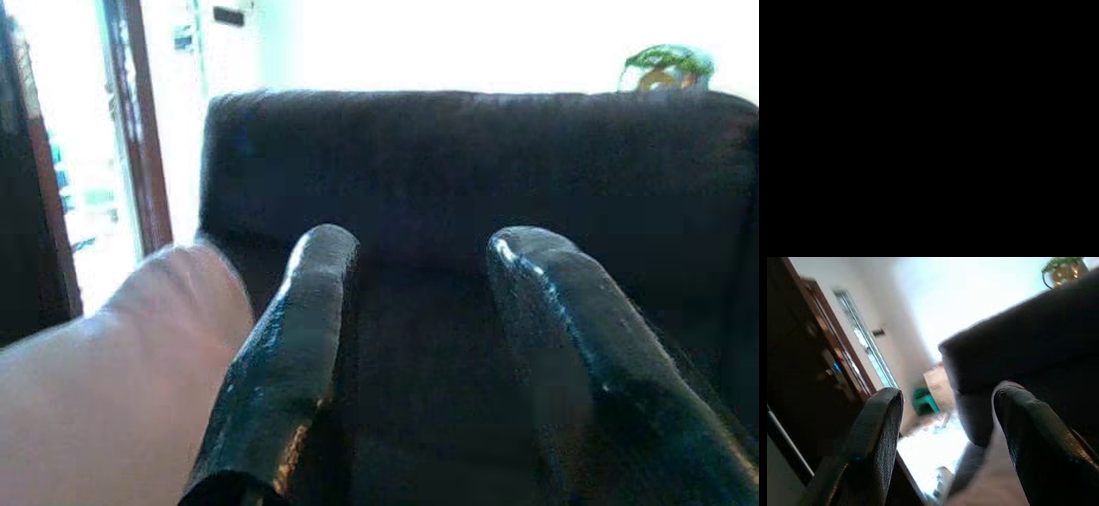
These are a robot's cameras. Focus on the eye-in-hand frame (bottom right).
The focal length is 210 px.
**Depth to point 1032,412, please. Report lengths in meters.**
0.070 meters or so.

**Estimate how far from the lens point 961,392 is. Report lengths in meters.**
Its depth is about 0.741 meters.

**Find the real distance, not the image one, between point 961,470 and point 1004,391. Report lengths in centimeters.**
Roughly 57.7 centimeters.

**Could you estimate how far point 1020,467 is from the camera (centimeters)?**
Estimated at 8.0 centimeters.

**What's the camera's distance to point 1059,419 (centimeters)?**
That's 6.6 centimeters.

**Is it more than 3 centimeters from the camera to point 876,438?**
yes

